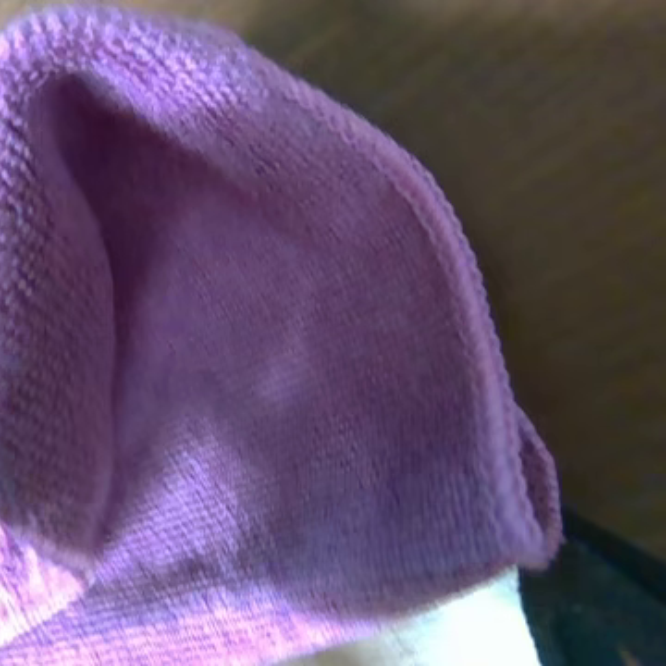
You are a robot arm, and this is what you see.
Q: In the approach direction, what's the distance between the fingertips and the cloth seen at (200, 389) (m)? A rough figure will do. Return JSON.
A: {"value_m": 0.03}
